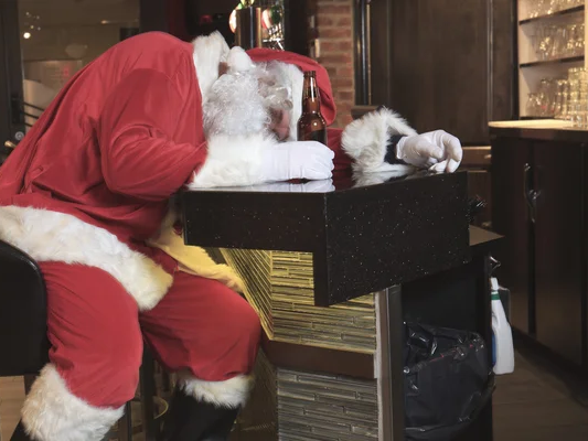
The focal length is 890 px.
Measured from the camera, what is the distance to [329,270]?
1.48 meters

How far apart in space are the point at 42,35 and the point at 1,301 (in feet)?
21.2

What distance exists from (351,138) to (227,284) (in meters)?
0.48

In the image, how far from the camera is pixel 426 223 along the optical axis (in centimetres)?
172

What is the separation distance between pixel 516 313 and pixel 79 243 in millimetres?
2547

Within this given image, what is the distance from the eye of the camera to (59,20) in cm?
781

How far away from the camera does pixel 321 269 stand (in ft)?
4.87

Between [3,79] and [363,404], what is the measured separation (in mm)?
6501

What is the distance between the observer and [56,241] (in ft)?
6.08

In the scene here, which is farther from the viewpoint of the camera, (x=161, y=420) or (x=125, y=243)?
(x=161, y=420)

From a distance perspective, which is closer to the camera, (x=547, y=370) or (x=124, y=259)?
(x=124, y=259)

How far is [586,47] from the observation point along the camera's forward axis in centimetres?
449

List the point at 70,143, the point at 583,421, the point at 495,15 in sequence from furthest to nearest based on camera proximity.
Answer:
the point at 495,15 > the point at 583,421 > the point at 70,143

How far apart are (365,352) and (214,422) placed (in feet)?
1.64

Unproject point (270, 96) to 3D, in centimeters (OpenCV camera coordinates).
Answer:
(-5, -28, 202)

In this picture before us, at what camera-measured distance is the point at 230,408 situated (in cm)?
211

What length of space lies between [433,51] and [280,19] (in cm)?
103

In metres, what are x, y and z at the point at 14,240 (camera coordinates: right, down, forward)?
(-0.59, 0.04, 1.88)

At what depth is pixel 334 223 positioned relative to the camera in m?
1.49

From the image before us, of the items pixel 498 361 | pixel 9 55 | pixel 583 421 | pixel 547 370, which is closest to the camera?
pixel 498 361

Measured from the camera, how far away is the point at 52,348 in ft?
5.94

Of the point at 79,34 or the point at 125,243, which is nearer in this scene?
the point at 125,243

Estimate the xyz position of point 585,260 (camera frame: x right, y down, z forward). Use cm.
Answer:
(108, 15, 330)
